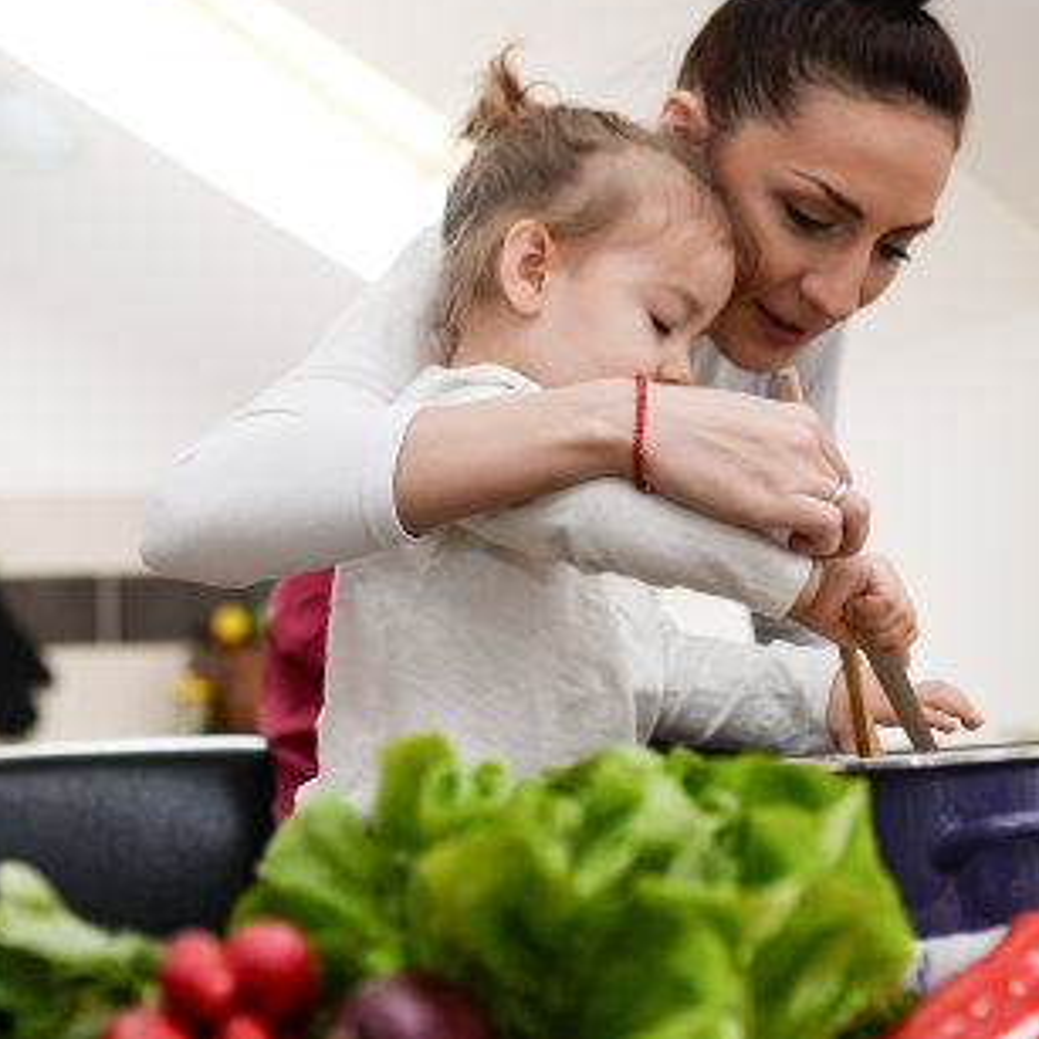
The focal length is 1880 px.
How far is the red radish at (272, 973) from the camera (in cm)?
37.1
